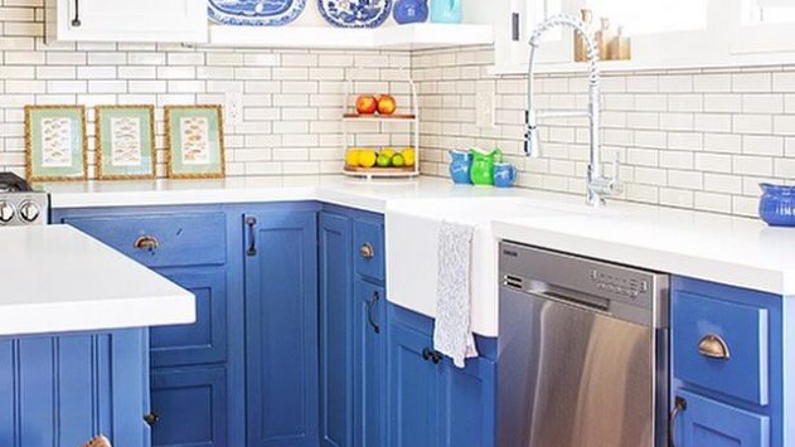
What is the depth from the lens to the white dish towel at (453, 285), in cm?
306.2
